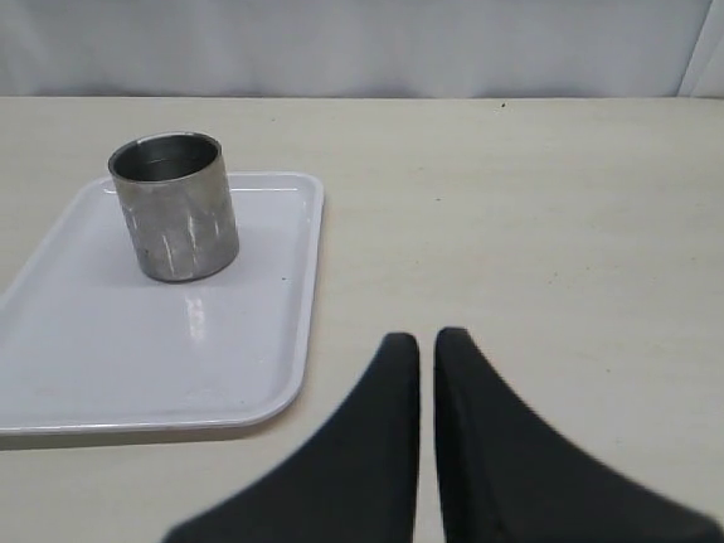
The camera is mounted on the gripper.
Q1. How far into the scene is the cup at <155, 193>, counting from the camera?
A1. 40 cm.

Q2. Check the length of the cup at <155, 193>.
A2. 10 cm.

